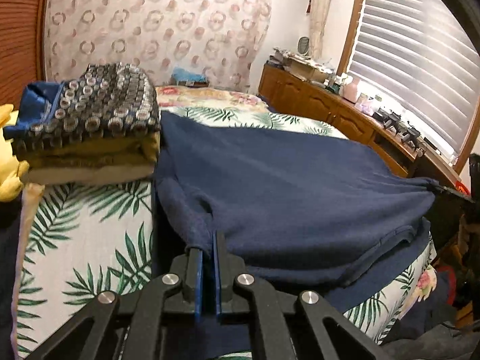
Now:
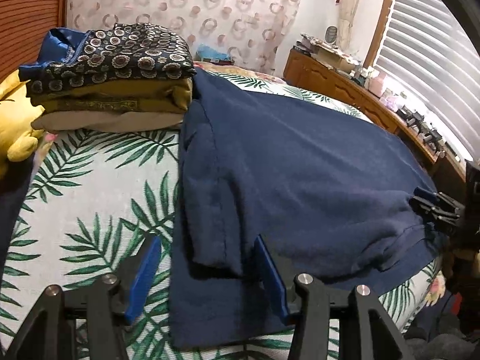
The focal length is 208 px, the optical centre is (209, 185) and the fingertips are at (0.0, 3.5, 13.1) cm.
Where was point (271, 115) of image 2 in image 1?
[237, 154]
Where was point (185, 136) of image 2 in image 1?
[156, 187]
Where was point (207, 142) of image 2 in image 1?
[175, 194]
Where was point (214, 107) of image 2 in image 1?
[181, 156]
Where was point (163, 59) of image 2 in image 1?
[130, 119]
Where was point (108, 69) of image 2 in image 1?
[82, 132]
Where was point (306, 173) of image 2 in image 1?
[273, 206]
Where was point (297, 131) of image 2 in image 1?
[263, 165]
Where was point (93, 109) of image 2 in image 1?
[73, 166]
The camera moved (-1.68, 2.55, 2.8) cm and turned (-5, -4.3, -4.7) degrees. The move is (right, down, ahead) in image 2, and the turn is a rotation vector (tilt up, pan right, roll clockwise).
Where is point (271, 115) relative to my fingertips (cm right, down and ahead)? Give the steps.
In image 1: (237, 154)
Lens distortion: too large to triangulate
Depth ≈ 24.5 cm
Right of the camera ≈ 7.9 cm
Down from the camera ≈ -8.8 cm
Offset = (right, down, depth) − fingertips = (7.9, -8.8, 24.5) − (0.0, 3.5, 13.1) = (7.9, -12.3, 11.4) cm
Between the fingers? no
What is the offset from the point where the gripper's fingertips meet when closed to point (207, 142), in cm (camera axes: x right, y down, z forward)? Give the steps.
In image 1: (175, 194)
Lens distortion: small
Without the rotation = (175, 194) rotated by (5, 4.3, 4.7) degrees = (191, 174)
Parallax in y = 174 − 142 = 32 px
Pixels from centre = 174 − 185 = -11 px
Depth = (focal length × move down − pixels from centre × move ahead) / parallax = (208 × 2.55 − (-11) × 2.8) / 32 = (530.4 − (-30.8)) / 32 = 561.2 / 32 = 17.5 cm
Right of the camera = (x − centre x) × depth / focal length = (207 − 209) × 17.5 / 208 = -0.2 cm
Down from the camera = (y − centre y) × depth / focal length = (142 − 185) × 17.5 / 208 = -3.6 cm
Offset = (right, down, depth) − fingertips = (-0.2, -3.6, 17.5) − (0.0, 3.5, 13.1) = (-0.2, -7.1, 4.4) cm
Between the fingers? no
